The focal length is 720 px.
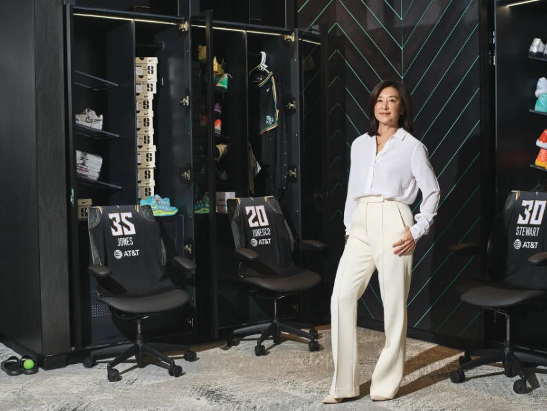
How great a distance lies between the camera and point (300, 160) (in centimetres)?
535

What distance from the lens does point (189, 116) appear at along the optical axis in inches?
194

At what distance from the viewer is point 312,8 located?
18.5 ft

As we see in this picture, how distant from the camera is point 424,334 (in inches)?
206

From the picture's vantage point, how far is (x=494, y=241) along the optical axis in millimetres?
4557

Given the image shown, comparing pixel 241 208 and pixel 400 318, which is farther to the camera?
pixel 241 208

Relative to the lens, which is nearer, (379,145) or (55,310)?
(379,145)

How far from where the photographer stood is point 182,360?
475cm

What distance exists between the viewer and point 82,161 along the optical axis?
498cm

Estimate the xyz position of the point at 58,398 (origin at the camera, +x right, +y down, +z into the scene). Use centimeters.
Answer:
(-118, 106, 397)

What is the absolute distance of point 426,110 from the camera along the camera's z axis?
519 cm

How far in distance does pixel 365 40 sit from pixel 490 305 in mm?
2390

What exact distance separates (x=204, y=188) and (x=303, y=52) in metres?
1.27

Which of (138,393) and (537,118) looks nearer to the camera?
(138,393)

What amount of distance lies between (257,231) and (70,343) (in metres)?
1.49

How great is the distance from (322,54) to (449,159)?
3.88ft

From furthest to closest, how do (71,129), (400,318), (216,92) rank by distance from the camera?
1. (216,92)
2. (71,129)
3. (400,318)

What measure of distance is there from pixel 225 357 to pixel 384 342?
1162 mm

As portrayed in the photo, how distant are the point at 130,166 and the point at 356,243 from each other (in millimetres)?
1982

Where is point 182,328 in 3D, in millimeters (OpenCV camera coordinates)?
(-648, 868, 5128)

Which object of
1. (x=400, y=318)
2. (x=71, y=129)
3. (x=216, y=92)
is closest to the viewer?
(x=400, y=318)

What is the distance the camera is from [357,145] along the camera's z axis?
3.91 m

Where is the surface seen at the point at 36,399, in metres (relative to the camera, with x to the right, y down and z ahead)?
(-1.30, 1.06, 3.97)
